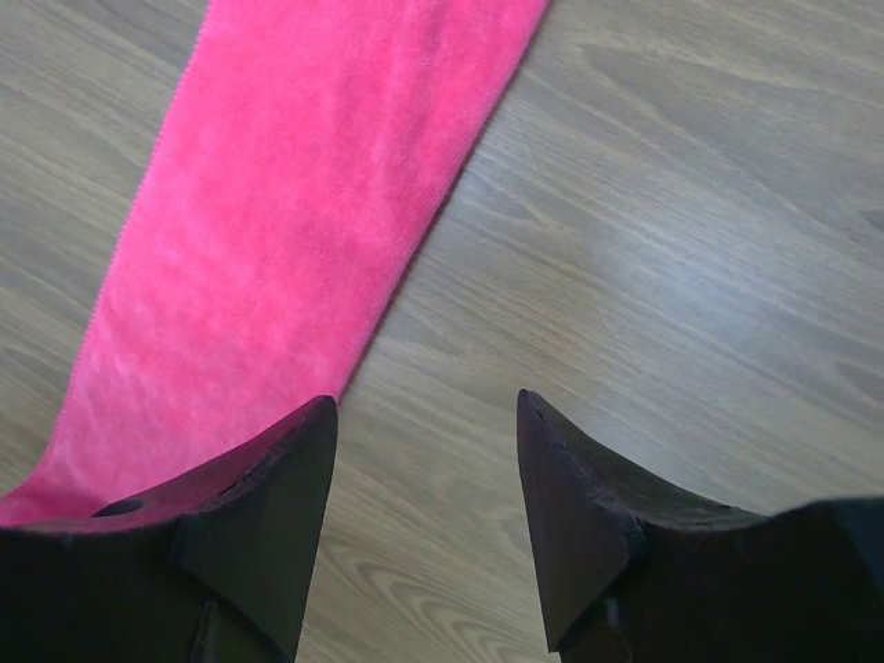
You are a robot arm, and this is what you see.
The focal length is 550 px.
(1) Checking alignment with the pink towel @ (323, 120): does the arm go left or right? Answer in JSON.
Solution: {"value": "left"}
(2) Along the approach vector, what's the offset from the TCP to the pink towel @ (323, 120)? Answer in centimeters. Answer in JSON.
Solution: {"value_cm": 16}
